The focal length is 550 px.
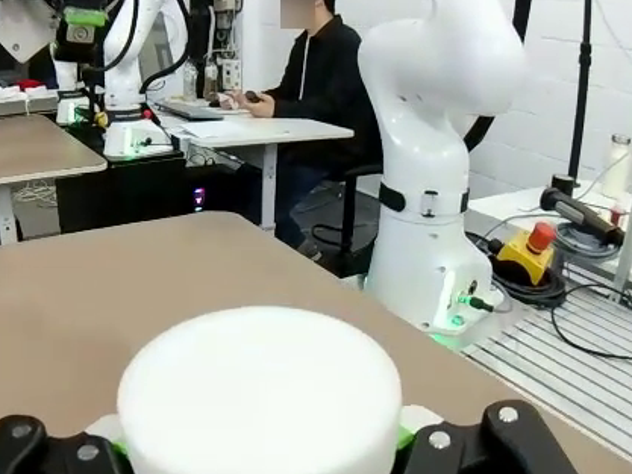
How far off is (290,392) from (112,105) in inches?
64.01

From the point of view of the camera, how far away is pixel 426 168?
650 mm

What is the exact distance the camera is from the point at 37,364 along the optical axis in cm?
37.0

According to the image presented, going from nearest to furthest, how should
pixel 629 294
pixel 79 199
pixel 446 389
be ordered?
pixel 446 389, pixel 629 294, pixel 79 199

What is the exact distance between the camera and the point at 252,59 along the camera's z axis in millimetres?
4420

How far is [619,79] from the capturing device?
7.292ft

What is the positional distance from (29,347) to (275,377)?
360 millimetres

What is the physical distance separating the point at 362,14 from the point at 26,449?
3.58 meters

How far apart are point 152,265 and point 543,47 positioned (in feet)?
8.23

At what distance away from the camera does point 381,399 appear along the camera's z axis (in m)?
0.10

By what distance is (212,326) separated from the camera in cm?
12.2

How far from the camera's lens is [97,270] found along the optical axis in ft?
1.74

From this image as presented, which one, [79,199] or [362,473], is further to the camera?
[79,199]

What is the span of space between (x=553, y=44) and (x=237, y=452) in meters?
2.80

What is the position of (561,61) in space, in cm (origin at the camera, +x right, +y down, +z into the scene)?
(121.6, -84.2, 240.9)

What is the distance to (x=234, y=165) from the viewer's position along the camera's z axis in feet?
7.72

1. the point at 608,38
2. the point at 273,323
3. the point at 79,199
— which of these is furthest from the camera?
the point at 608,38

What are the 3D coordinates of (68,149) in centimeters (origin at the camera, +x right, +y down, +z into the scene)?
(-78.8, -28.1, 161.6)

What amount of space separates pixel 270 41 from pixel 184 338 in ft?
14.31

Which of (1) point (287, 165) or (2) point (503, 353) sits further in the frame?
(1) point (287, 165)

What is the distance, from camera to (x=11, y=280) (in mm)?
496

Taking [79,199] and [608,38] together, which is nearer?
[79,199]

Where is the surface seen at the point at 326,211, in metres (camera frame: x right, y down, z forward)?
(0.062, -0.147, 3.143)
